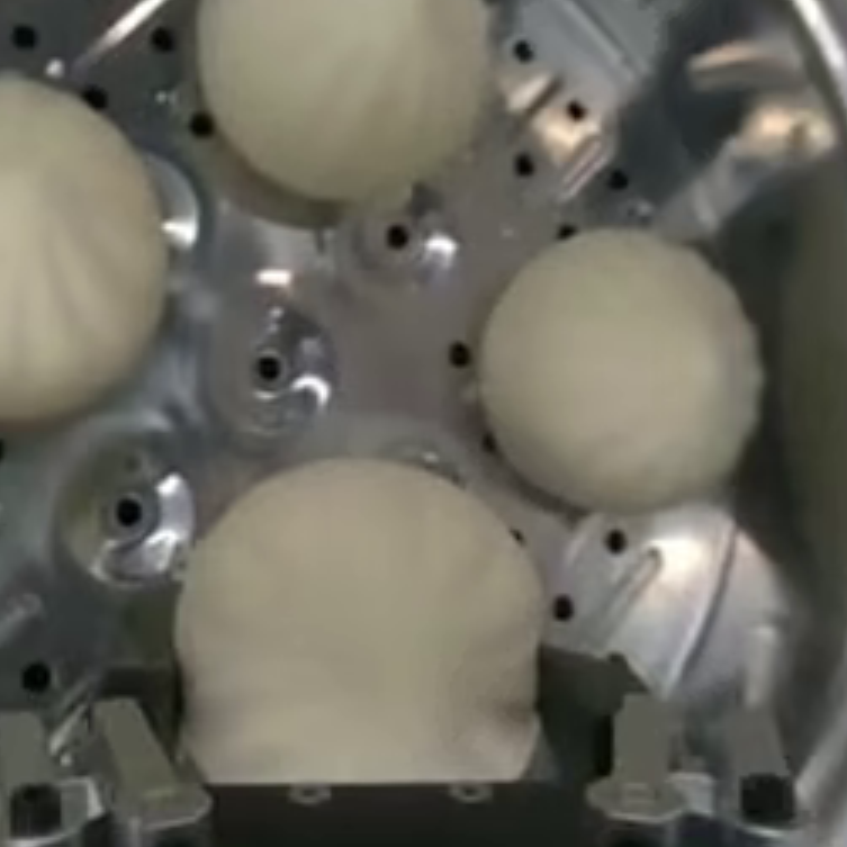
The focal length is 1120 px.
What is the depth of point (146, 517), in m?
0.27
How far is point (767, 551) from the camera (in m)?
0.28
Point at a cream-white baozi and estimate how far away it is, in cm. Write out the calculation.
Location: (1, 214)
Edges: (1, 79), (1, 420)
Apparent size = 420 - 79 = 341 px
True size ≈ 7.3 cm
Distance from the camera = focal length · true size / apparent size = 1120 · 7.3 / 341 = 24.0 cm
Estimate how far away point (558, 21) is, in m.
0.31
